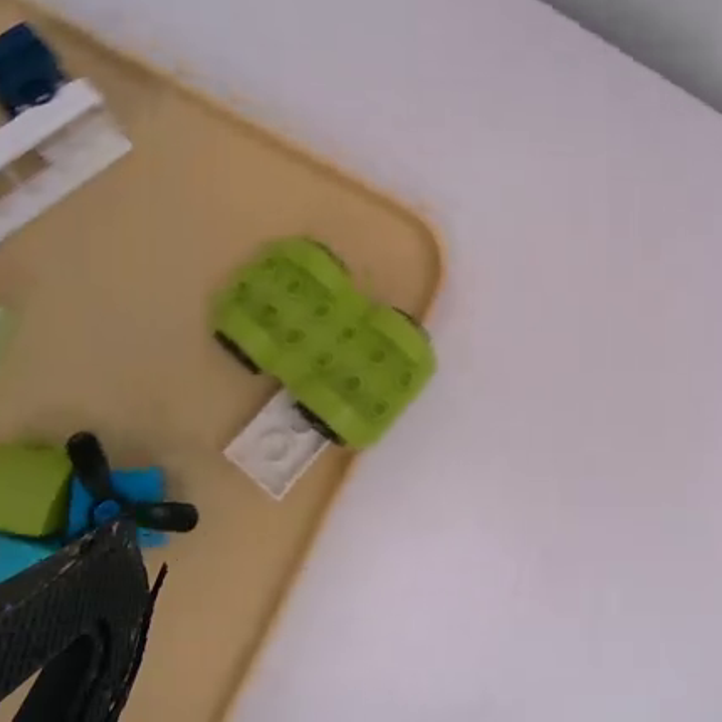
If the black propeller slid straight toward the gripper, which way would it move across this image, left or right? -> right
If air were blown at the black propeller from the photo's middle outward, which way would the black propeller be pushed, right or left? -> left
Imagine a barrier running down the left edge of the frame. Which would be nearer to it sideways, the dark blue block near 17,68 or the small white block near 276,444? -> the dark blue block
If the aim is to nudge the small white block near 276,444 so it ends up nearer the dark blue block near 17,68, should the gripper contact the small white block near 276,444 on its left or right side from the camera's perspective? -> right
